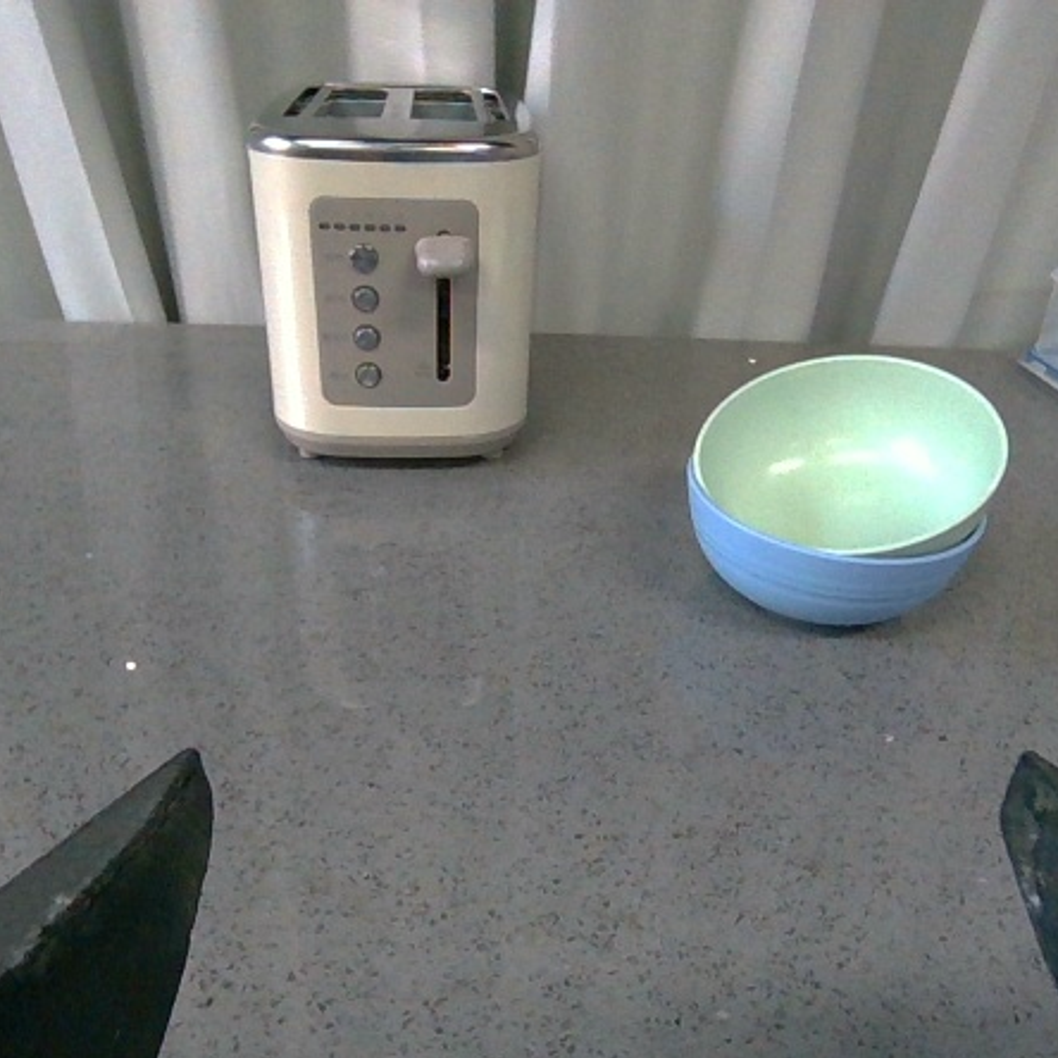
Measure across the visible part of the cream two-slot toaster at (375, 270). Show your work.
True size: about 14.1 cm
Edge pixels: (263, 270), (532, 270)
Size in the image = 532 - 263 = 269 px
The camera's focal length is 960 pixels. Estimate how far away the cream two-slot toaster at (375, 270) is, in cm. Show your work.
Distance from the camera = focal length * true size / size in the image = 960 * 14.1 / 269 = 50.3 cm
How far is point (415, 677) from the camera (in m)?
0.398
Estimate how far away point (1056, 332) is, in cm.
72.9
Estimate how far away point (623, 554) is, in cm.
48.8
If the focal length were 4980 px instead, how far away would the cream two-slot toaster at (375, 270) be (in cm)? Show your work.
Distance from the camera = focal length * true size / size in the image = 4980 * 14.1 / 269 = 261.0 cm
